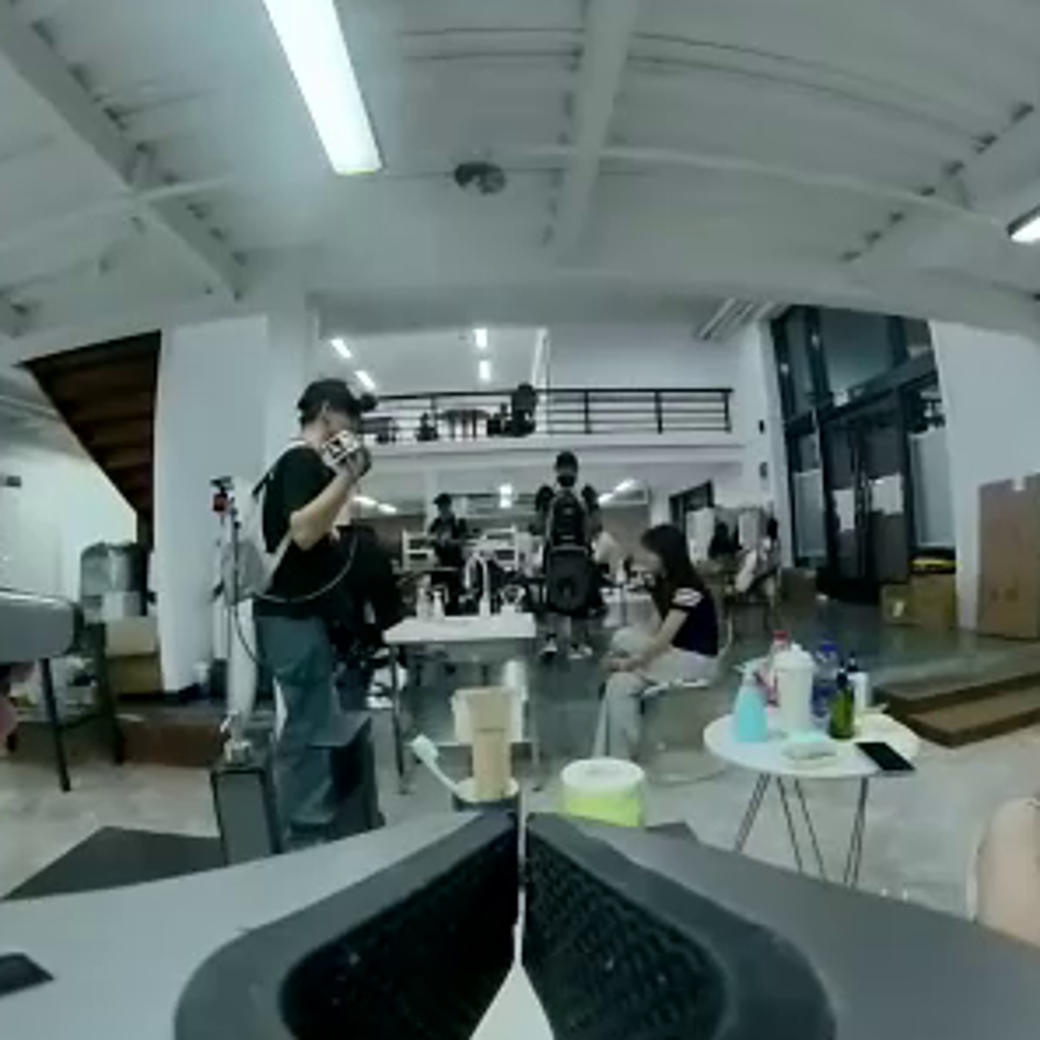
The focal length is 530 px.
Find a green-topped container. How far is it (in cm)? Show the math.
Position in the image: (607, 786)
Edge pixels: (558, 791), (646, 791)
Apparent span = 646 - 558 = 88 px
Actual span: about 9.6 cm
Depth = focal length * actual span / apparent span = 530 * 9.6 / 88 = 57.8 cm
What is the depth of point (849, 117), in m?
1.624
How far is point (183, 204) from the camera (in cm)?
201.0
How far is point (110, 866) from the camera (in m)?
0.506
